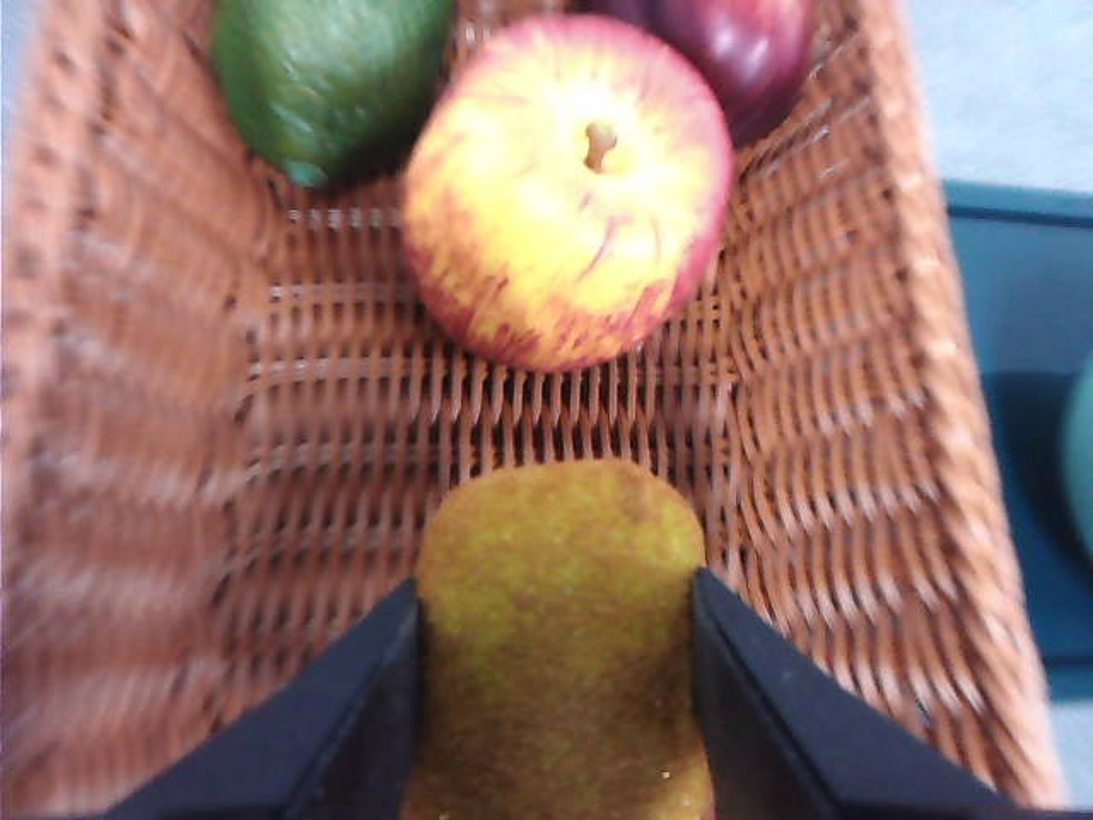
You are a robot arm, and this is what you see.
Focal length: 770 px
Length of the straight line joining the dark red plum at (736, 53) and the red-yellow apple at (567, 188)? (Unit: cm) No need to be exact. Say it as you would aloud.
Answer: seven centimetres
